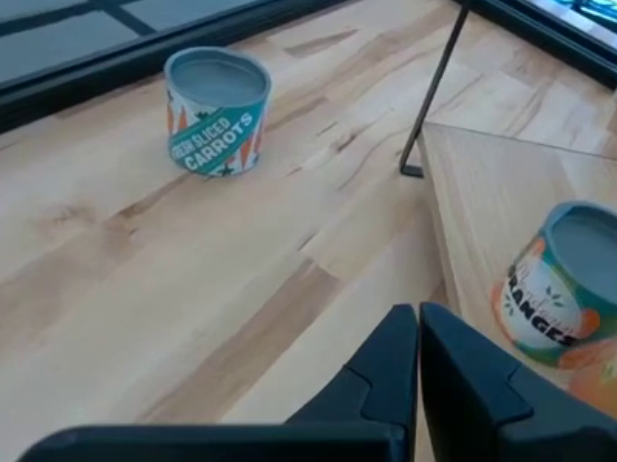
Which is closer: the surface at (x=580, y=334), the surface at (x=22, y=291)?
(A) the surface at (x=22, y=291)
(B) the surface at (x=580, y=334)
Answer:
B
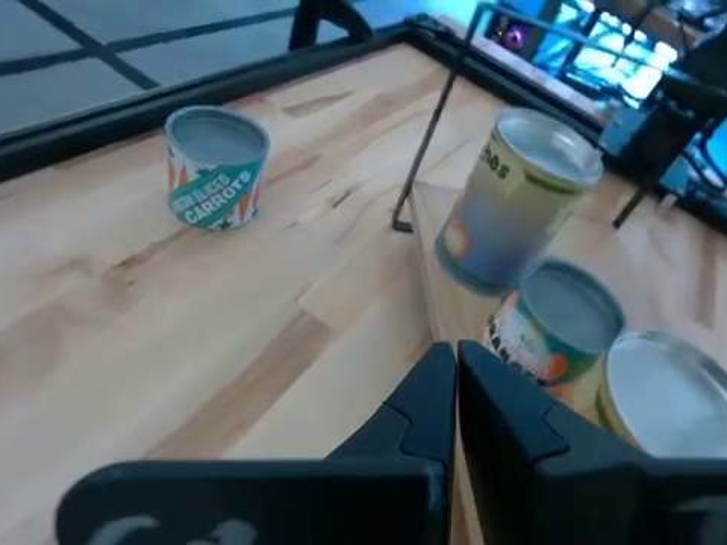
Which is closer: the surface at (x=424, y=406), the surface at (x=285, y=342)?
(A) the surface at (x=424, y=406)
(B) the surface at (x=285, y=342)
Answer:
A
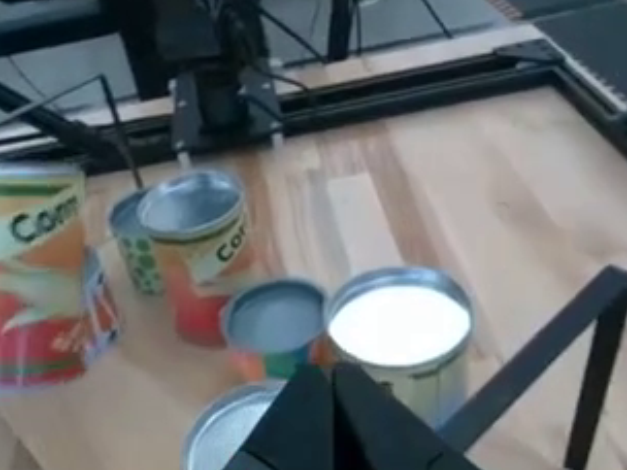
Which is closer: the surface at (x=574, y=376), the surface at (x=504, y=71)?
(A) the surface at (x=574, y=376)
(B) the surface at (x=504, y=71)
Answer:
A
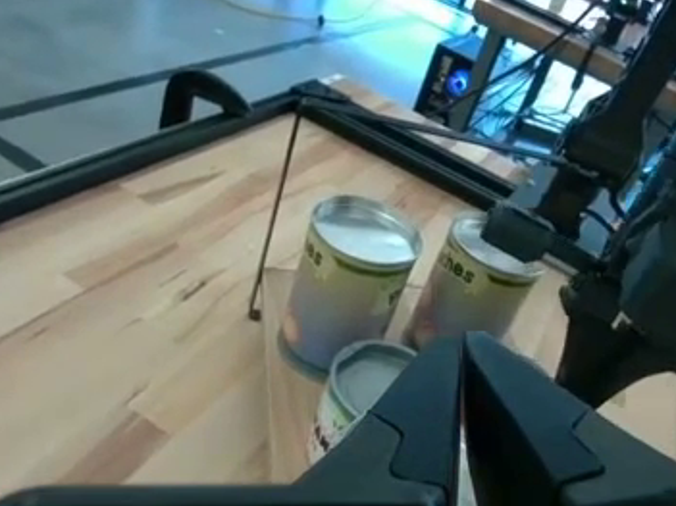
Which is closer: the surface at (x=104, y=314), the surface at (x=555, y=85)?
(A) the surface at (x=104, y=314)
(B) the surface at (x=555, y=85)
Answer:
A
